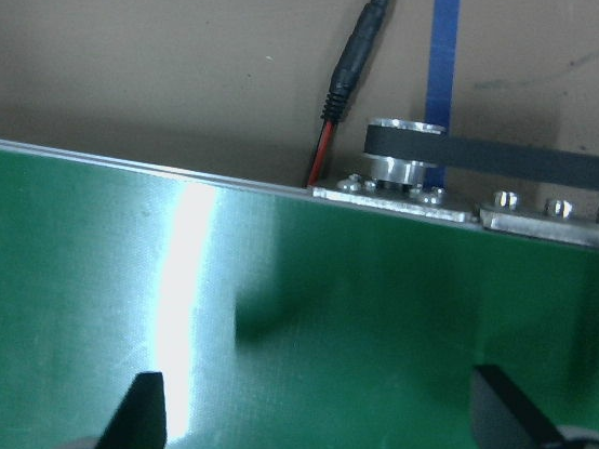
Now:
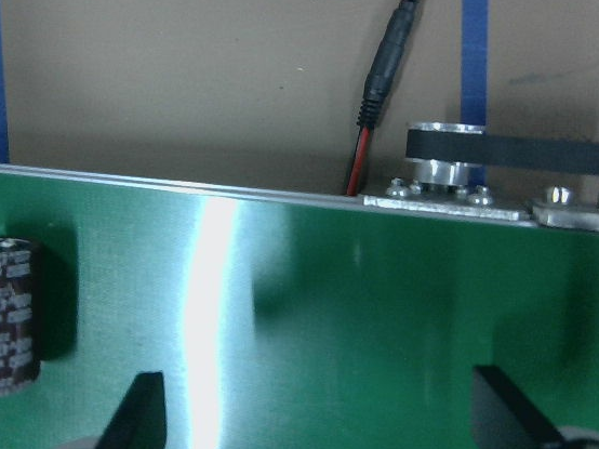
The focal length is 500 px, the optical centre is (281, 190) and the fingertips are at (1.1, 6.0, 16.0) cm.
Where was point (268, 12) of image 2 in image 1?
out of view
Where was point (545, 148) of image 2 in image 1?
[503, 153]
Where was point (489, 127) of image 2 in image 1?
[451, 128]
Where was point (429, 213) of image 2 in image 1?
[376, 209]
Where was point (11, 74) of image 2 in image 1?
out of view
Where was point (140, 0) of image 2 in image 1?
out of view
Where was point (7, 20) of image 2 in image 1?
out of view
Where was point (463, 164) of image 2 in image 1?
[419, 164]
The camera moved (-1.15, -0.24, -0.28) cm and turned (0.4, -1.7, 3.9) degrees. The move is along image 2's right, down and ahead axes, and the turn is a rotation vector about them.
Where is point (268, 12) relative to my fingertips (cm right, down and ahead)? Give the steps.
In image 1: out of view, so can't triangulate
Depth ≈ 22.8 cm
Right of the camera = (x − centre x) × depth / focal length = (268 − 281) × 22.8 / 500 = -0.6 cm
Down from the camera = (y − centre y) × depth / focal length = (12 − 190) × 22.8 / 500 = -8.1 cm
Offset = (right, down, depth) − fingertips = (-0.6, -8.1, 22.8) − (1.1, 6.0, 16.0) = (-1.7, -14.1, 6.8) cm
Between the fingers? no
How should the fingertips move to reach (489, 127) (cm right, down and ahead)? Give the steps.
In image 1: (451, 128)
Lens distortion: small
With the camera's turn undone = (451, 128) rotated by (-0.4, 1.7, -3.9) degrees = (463, 119)
Parallax in x = 463 − 489 = -26 px
Pixels from centre = 463 − 281 = 182 px
Depth = (focal length × move right − pixels from centre × move ahead) / parallax = (500 × (-1.15) − 182 × (-0.28)) / (-26) = (-575 − (-50.96)) / (-26) = -524.04 / (-26) = 20.2 cm
Right of the camera = (x − centre x) × depth / focal length = (489 − 281) × 20.2 / 500 = 8.4 cm
Down from the camera = (y − centre y) × depth / focal length = (127 − 190) × 20.2 / 500 = -2.5 cm
Offset = (right, down, depth) − fingertips = (8.4, -2.5, 20.2) − (1.1, 6.0, 16.0) = (7.3, -8.5, 4.2) cm
Between the fingers? no
